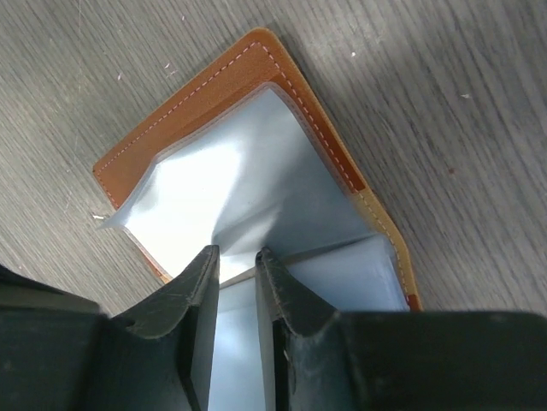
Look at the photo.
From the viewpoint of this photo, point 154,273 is 17.5 cm away.
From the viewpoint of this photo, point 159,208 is 14.4 cm away.
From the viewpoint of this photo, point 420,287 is 13.6 cm away.
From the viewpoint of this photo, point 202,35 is 12.0 cm away.
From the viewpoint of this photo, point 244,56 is 11.5 cm away.
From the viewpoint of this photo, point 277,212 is 13.4 cm away.
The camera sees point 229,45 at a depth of 11.9 cm.
